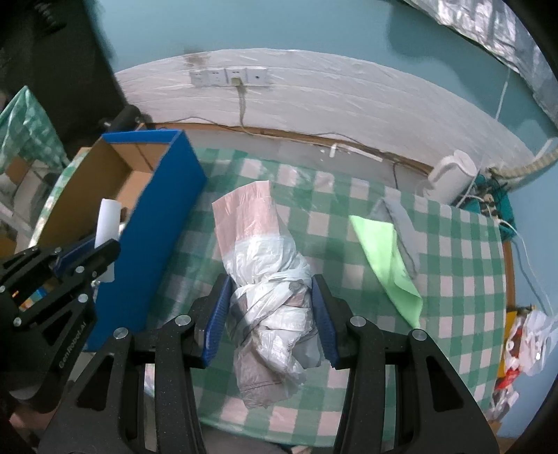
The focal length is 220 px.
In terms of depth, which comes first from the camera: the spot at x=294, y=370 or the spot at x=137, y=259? The spot at x=294, y=370
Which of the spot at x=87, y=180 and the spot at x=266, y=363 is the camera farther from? The spot at x=87, y=180
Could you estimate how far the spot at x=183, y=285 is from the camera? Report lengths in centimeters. Roughly 26.8 centimetres
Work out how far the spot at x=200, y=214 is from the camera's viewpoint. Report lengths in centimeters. Roughly 31.7 centimetres
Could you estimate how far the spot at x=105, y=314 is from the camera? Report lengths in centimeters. Roughly 16.8 centimetres
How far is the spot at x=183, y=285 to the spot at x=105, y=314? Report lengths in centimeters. Roughly 11.8 centimetres
